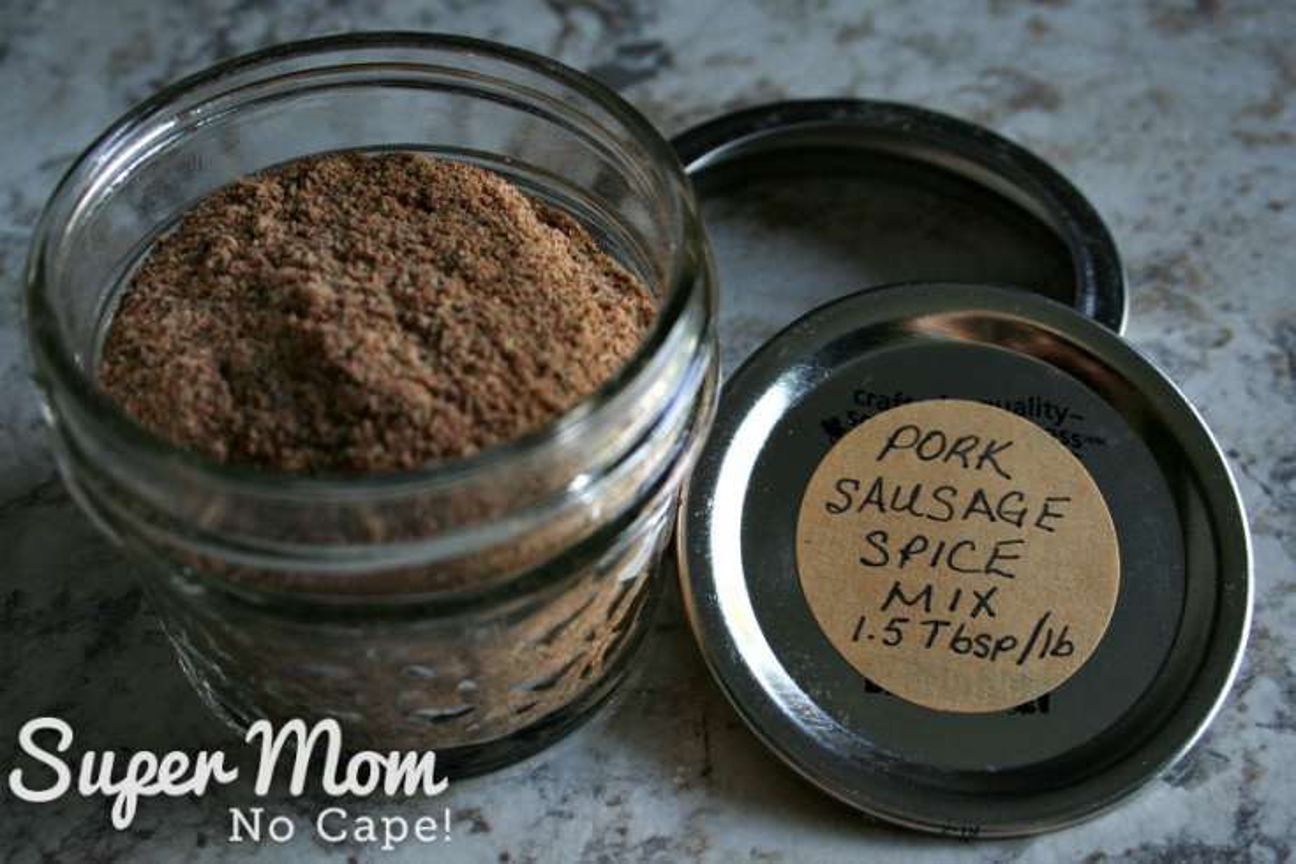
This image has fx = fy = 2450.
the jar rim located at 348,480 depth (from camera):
232 millimeters.
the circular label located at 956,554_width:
38 millimeters.
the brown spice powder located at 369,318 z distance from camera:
252 millimeters.
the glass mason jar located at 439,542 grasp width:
69 millimeters.
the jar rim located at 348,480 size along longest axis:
67 millimeters.
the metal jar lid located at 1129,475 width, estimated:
67 millimeters.
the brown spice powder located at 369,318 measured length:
57 millimeters.
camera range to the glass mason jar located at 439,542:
237 millimeters.
